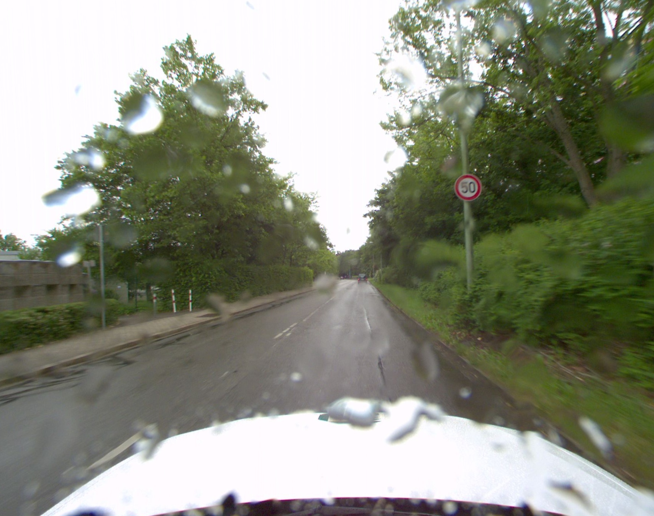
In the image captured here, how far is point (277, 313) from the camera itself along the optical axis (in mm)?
15422

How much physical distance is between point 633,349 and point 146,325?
40.9ft

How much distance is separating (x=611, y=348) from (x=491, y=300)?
2.44m

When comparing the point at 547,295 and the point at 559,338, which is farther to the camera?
the point at 559,338

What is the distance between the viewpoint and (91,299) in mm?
12346

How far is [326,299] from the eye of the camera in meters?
22.2

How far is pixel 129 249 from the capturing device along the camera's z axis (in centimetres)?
2121

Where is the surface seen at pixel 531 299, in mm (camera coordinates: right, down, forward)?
(2896, 574, 5093)

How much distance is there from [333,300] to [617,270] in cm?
1773

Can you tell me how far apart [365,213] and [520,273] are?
27.9 metres

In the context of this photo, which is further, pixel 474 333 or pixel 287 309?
pixel 287 309

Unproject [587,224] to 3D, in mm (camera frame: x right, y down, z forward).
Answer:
(3321, -418, 4602)

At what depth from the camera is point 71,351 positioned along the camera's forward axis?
8198 mm

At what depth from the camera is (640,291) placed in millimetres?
3572

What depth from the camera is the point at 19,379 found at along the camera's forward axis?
6.32m

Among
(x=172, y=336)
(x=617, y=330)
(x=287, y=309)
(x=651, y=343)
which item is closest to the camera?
(x=651, y=343)

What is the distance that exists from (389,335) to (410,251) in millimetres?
14642

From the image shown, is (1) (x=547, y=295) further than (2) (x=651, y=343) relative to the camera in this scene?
Yes

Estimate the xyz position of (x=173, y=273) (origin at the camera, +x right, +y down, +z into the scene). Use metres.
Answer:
(-7.89, 0.80, 19.54)

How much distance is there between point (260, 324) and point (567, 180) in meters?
14.3

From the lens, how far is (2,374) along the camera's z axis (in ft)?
20.8

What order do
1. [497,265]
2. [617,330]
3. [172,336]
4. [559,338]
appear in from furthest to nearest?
[172,336] > [497,265] > [559,338] > [617,330]

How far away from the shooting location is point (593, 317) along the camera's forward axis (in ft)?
13.6
